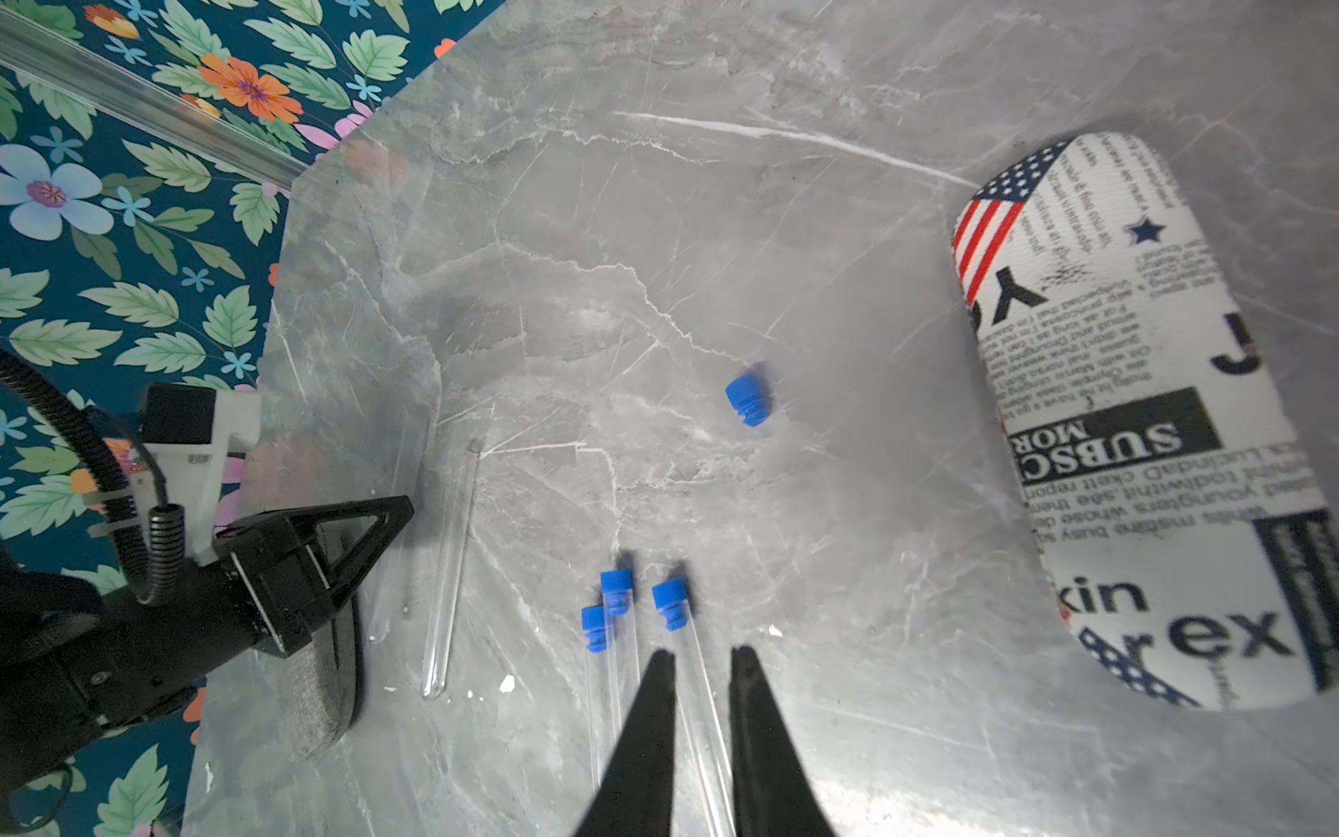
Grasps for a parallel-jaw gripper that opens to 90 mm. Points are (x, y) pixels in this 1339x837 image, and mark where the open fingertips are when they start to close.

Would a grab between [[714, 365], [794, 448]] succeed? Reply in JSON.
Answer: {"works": true}

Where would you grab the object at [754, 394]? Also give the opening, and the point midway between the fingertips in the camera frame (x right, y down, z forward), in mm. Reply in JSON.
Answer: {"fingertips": [[722, 424], [786, 383]], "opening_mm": 36, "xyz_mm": [31, -2, 224]}

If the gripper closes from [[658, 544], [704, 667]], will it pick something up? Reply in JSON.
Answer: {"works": true}

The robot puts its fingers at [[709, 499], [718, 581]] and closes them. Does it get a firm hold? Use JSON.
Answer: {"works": false, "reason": "misses"}

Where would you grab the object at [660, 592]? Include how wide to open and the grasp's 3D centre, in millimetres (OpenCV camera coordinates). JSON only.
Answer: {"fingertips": [[649, 610], [709, 597]], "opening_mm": 35, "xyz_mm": [-5, 89, 226]}

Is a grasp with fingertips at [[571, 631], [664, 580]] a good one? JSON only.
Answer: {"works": false, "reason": "blocked"}

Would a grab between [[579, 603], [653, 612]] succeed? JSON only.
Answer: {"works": true}

